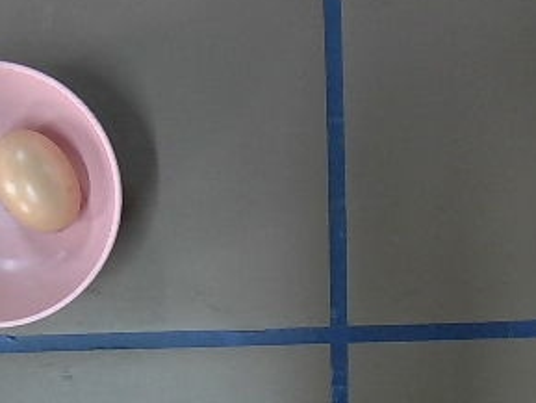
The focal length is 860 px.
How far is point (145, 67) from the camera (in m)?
0.485
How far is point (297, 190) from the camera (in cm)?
49.0
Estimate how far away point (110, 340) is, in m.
0.500
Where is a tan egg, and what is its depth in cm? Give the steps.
Location: (32, 171)
Opposite edges: (1, 135), (68, 225)
Apparent size = sqrt((68 - 1)^2 + (225 - 135)^2) = 112 px
True size: about 5.8 cm
Distance = focal length * true size / apparent size = 860 * 5.8 / 112 = 44.5 cm
